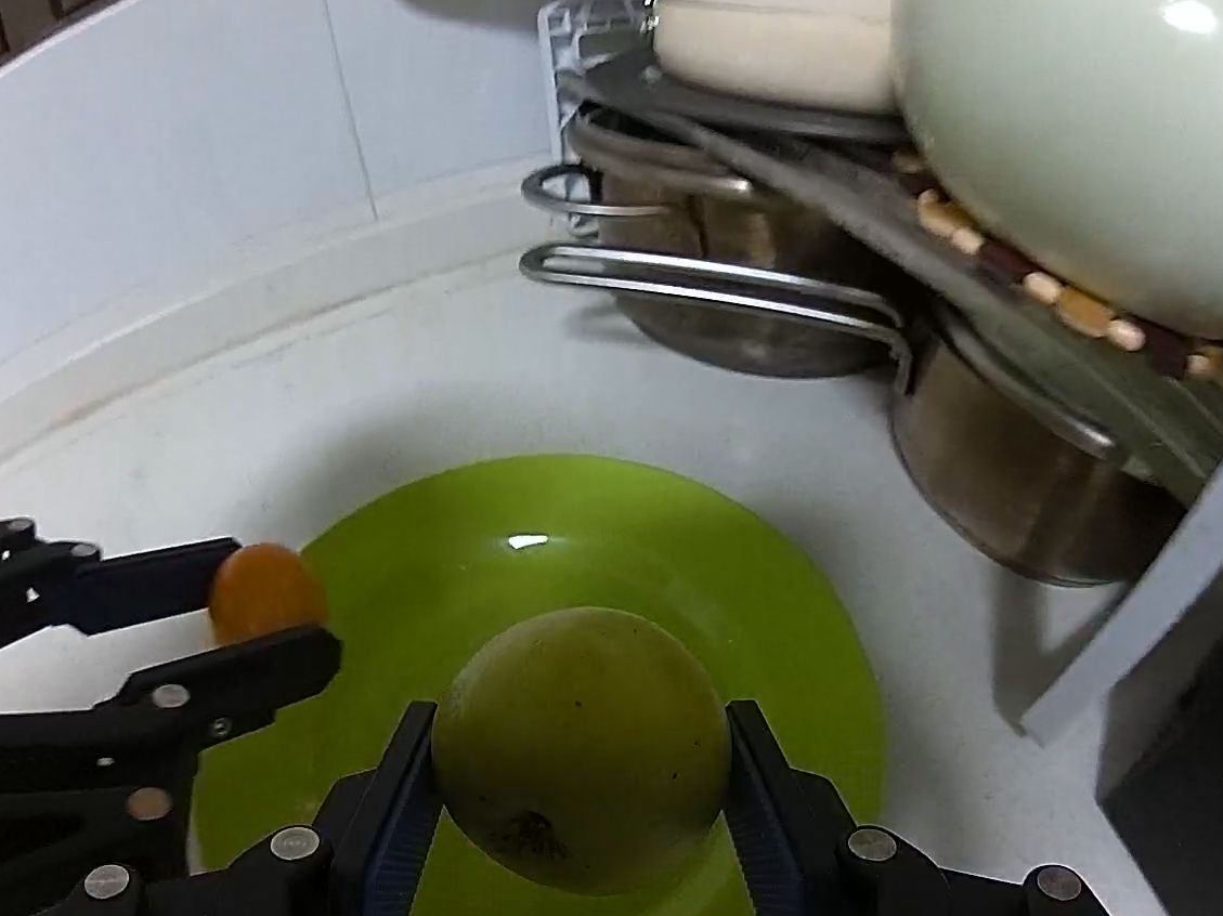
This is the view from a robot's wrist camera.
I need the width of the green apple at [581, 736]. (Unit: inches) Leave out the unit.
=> 1.8
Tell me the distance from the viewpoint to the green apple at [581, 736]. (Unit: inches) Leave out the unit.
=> 3.5
